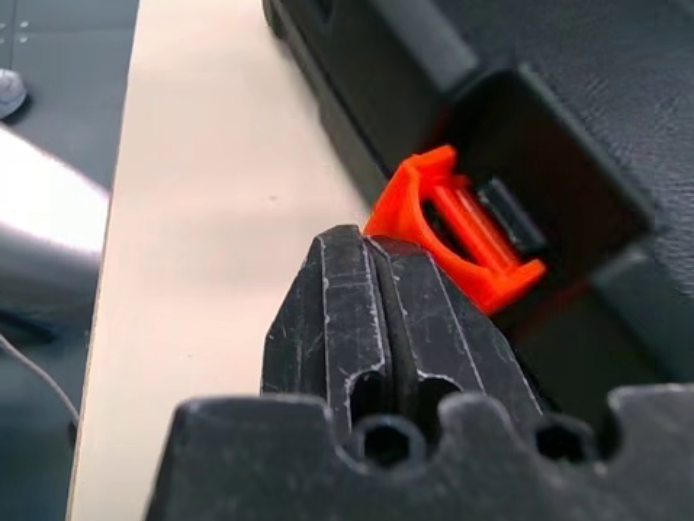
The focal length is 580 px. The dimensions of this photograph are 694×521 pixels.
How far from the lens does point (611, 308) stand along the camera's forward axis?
3.69 inches

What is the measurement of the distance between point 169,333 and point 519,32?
123mm

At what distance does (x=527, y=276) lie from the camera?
0.346ft

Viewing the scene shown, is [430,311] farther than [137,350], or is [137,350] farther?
[137,350]

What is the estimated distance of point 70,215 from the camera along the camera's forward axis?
351 millimetres

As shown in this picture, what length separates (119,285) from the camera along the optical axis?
0.174 m

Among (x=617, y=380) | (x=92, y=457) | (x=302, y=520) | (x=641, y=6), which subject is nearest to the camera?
(x=302, y=520)

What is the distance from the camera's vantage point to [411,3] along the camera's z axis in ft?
0.375

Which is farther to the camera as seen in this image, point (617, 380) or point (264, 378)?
point (617, 380)

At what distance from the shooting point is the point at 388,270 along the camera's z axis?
0.274 feet

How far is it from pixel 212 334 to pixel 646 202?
0.393 feet

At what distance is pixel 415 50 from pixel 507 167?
29 millimetres

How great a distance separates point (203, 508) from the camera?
4.5 centimetres

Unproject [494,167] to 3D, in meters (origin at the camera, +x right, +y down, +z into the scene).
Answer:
(0.029, -0.019, 0.115)

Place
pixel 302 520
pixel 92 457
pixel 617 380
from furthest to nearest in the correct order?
pixel 92 457 > pixel 617 380 > pixel 302 520

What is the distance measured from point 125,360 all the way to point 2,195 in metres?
0.218

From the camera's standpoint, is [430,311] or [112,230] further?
[112,230]

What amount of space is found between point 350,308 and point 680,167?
6.8 centimetres

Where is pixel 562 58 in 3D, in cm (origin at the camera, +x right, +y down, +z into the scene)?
(4.1, -3.8, 10.8)

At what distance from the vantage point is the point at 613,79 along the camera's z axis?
10.8 centimetres

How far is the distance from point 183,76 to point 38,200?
0.186 meters

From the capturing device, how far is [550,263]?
0.107 m

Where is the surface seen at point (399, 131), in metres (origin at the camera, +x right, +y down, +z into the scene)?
(0.011, -0.028, 0.124)
